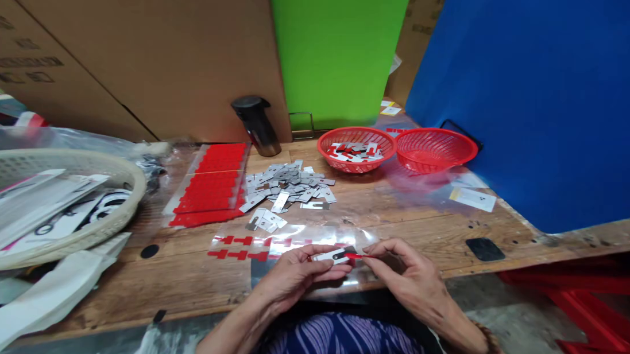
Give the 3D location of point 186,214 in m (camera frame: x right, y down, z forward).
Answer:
(-0.290, 0.113, 0.398)

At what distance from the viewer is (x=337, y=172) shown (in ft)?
1.541

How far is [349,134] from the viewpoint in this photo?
519 millimetres

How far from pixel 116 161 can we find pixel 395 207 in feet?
2.192

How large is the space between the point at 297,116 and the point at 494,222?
1.968 feet

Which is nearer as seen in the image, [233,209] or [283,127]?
[233,209]

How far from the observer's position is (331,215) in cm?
37.4

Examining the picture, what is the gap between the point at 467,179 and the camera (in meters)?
0.425

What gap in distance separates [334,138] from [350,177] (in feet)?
0.516

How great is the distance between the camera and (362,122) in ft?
1.920

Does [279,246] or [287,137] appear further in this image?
[287,137]

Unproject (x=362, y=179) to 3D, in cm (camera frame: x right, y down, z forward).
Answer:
(11.8, 1.0, 44.8)

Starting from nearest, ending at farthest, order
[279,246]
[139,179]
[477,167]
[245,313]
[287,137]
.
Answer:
[245,313] → [279,246] → [139,179] → [477,167] → [287,137]

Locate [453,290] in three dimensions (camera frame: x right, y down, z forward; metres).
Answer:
(0.654, 0.711, 0.789)

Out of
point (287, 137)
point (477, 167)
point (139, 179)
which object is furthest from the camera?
point (287, 137)

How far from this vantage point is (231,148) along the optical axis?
567 millimetres

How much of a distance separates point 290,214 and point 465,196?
1.270 feet

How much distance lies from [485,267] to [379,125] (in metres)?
0.549

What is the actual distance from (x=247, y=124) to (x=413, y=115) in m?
0.520

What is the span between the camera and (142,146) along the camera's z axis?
1.872 feet

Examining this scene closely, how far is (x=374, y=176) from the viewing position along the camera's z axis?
0.456 meters

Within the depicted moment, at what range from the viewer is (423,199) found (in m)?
0.391

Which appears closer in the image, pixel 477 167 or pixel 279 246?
pixel 279 246
